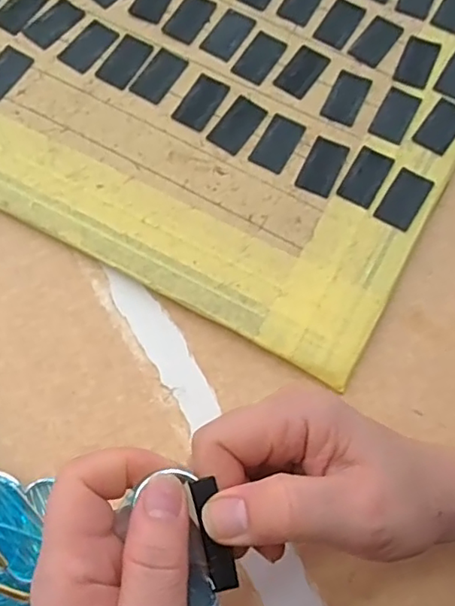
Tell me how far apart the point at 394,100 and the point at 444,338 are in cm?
17.1

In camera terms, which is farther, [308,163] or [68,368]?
[308,163]

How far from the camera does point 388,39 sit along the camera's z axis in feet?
1.45

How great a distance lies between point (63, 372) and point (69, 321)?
0.03m

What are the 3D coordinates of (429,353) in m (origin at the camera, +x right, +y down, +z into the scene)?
(0.121, 0.033, 0.355)

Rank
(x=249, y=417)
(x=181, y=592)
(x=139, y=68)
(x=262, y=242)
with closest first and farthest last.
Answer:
(x=181, y=592), (x=249, y=417), (x=262, y=242), (x=139, y=68)

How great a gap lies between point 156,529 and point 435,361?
0.22m

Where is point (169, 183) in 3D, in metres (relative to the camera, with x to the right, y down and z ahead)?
(-0.039, -0.075, 0.382)

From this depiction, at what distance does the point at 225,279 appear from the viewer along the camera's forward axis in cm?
35.7

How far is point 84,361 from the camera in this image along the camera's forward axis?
1.111 feet

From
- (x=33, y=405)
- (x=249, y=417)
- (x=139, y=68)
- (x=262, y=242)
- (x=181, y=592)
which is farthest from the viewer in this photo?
(x=139, y=68)

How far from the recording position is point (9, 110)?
0.39m

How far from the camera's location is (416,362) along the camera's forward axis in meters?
0.35

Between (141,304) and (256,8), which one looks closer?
(141,304)

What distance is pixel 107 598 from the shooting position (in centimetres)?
18.7

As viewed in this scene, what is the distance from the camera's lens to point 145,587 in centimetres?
18.4

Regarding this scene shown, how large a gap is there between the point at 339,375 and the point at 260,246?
0.311ft

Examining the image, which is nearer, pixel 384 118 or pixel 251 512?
pixel 251 512

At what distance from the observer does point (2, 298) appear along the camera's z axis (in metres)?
0.35

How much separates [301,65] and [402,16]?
3.36 inches

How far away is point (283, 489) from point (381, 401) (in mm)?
160

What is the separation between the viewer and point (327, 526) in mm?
196

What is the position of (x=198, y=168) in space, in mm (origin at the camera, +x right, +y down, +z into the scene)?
(-20, -86, 389)
